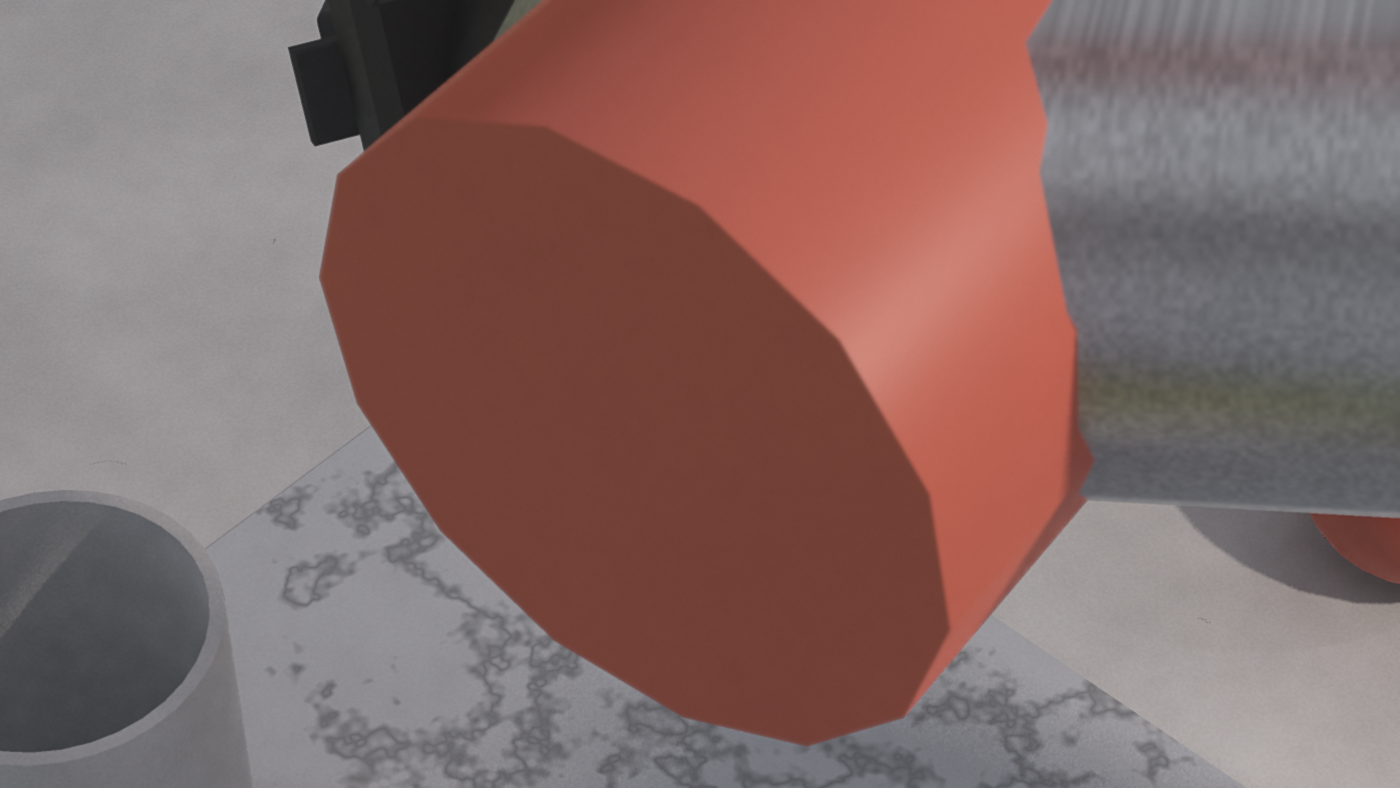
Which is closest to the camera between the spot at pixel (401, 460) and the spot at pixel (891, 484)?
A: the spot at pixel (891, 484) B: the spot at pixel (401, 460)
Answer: A
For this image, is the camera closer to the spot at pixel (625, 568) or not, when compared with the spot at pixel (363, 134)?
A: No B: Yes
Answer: B
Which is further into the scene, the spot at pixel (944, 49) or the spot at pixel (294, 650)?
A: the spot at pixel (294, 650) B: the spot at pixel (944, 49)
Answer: A
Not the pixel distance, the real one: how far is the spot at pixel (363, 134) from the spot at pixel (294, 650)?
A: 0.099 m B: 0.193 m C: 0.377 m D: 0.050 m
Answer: B
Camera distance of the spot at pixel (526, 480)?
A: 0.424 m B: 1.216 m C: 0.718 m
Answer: A
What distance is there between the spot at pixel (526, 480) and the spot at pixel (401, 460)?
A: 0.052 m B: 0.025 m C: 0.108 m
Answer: B
